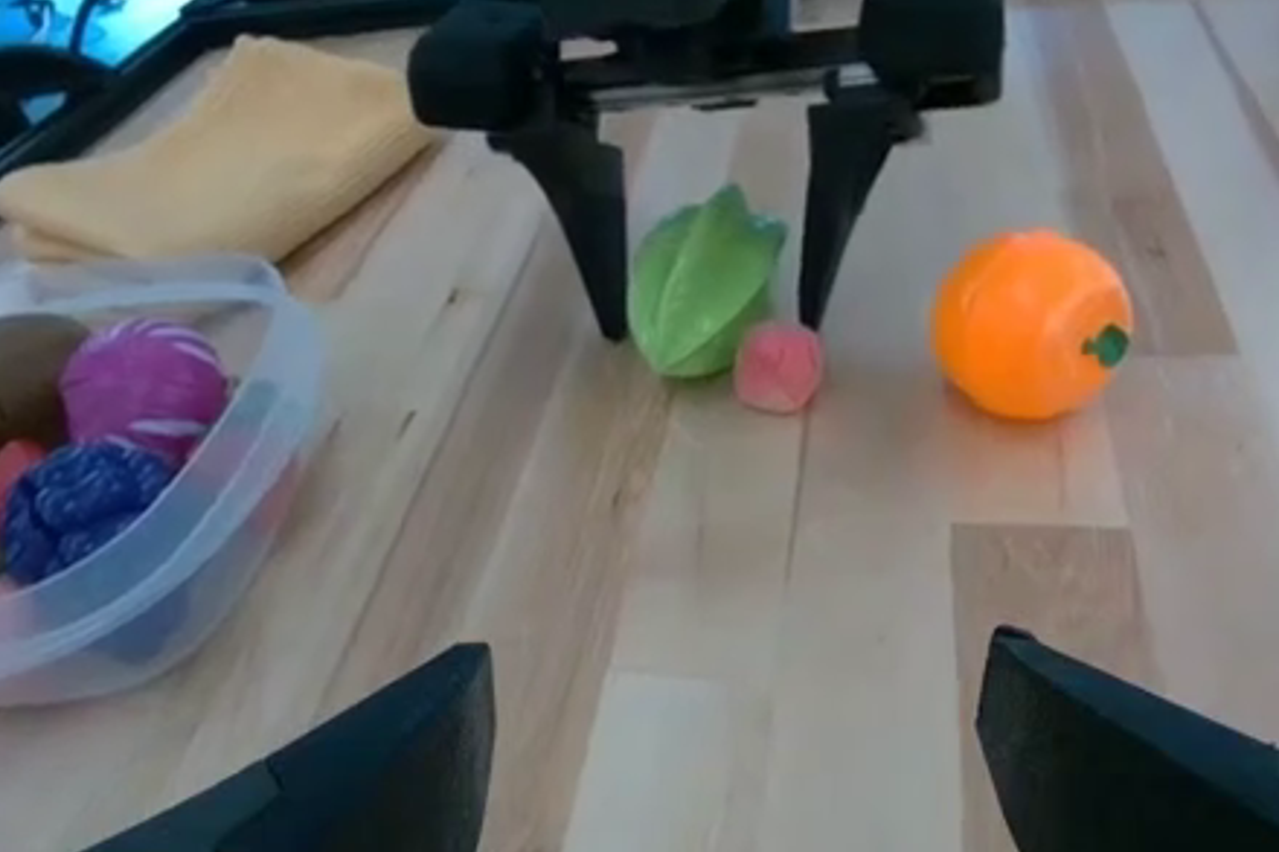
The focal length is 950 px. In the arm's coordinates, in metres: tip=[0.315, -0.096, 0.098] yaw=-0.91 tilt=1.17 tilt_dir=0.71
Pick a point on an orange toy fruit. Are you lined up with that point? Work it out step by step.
Orange toy fruit: at (1027, 327)
Spot straight below the gripper: below the image
Error right in the image ≈ 0.092 m
Error up in the image ≈ 0.164 m
Image right, in the arm's axes = (cos(yaw), sin(yaw)) = (cos(-0.91), sin(-0.91)) = (0.614, -0.790)
Image up, in the arm's axes = (-sin(yaw), cos(yaw)) = (0.790, 0.614)
Move = error right × image right + error up × image up = 0.092 × (0.614, -0.790) + 0.164 × (0.790, 0.614) = (0.186, 0.028) m
New position = tip + move = (0.315, -0.096) + (0.186, 0.028) = (0.501, -0.068) m
Distance to move = √(0.186² + 0.028²) = 0.188 m
Lined up (within 0.02 m)? 0.188 ≥ 0.02, so no
